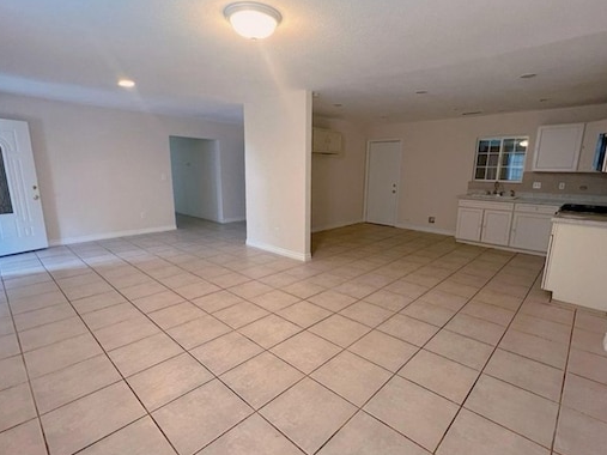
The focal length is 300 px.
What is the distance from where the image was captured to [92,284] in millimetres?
3599

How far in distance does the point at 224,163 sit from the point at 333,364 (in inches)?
235

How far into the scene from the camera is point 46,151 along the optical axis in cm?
498

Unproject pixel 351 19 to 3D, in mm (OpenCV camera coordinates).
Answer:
(332, -1413, 2095)

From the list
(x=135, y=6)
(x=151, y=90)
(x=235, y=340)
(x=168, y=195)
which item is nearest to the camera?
(x=135, y=6)

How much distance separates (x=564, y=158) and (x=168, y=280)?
5901 mm

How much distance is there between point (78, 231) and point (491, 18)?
20.9ft

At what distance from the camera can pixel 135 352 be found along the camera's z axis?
2.30 meters

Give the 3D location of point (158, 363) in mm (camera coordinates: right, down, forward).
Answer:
(-1024, 969, 2176)

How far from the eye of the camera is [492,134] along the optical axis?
17.7 feet

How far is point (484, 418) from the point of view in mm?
1676

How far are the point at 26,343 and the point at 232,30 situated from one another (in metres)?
2.88

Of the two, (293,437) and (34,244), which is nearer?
(293,437)

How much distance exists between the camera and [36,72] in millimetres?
3441

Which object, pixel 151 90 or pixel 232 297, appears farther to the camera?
pixel 151 90

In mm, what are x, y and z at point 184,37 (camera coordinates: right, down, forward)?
(-925, -1487, 2453)

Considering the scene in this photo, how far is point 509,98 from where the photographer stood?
418cm

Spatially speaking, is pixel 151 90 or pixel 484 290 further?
pixel 151 90

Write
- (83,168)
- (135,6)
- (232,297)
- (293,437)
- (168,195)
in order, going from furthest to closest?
1. (168,195)
2. (83,168)
3. (232,297)
4. (135,6)
5. (293,437)

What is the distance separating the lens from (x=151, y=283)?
12.0ft

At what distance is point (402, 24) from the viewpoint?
214 cm

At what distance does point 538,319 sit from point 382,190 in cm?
457

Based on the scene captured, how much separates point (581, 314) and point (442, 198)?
11.6 ft
